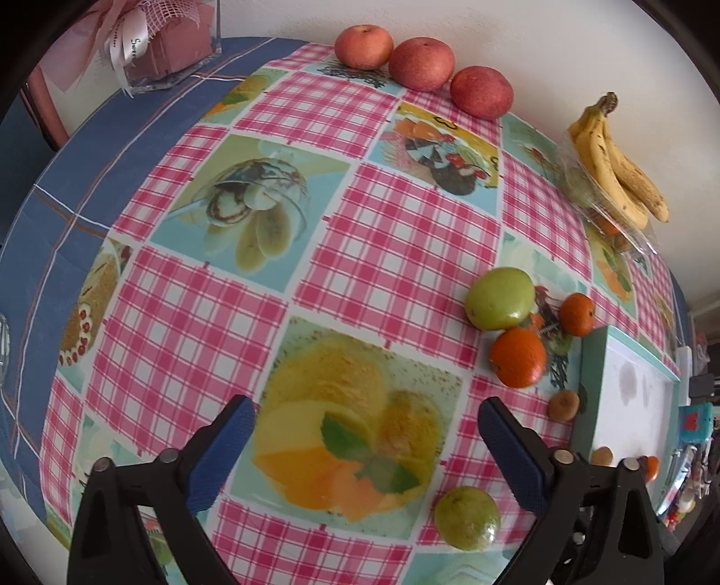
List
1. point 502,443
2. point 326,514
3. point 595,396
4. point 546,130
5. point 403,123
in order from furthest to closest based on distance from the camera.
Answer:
point 546,130, point 403,123, point 595,396, point 326,514, point 502,443

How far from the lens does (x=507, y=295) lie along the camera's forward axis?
0.150 meters

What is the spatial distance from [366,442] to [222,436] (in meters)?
0.091

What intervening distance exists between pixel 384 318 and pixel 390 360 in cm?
2.6

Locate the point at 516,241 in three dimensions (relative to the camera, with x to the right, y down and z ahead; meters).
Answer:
(0.128, -0.063, 0.202)

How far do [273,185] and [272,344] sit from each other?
0.114 m

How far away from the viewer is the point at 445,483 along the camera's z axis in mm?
149

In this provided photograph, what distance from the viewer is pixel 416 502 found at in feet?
0.469

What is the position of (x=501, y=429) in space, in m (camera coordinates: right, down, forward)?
(0.051, 0.042, 0.087)

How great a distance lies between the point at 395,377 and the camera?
0.160m

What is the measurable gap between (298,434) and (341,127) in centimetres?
23.6

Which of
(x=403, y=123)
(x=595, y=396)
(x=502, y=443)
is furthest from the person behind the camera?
(x=403, y=123)

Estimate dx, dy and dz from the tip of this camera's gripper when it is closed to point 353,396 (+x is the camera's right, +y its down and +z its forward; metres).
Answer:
(-0.006, 0.010, 0.023)

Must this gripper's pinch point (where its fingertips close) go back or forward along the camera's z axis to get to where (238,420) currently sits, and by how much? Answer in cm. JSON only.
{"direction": "back", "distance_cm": 4.0}

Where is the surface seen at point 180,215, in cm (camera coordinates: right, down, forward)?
(-13.3, -7.4, 15.8)

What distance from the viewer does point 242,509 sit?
0.122m

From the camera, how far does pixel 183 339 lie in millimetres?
141

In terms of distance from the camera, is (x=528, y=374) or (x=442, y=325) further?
(x=442, y=325)

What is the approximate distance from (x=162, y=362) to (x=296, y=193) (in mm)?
144

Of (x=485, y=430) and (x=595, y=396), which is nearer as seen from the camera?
(x=485, y=430)

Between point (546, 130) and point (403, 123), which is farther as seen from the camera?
point (546, 130)

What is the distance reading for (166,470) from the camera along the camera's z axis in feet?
0.178

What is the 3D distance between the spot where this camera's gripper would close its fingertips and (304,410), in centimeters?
4.1

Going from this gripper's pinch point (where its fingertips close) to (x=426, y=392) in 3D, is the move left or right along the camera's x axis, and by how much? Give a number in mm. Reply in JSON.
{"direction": "right", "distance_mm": 38}

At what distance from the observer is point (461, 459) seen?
155 millimetres

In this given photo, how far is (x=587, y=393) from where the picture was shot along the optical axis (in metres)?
0.169

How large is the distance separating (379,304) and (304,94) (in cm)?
22.7
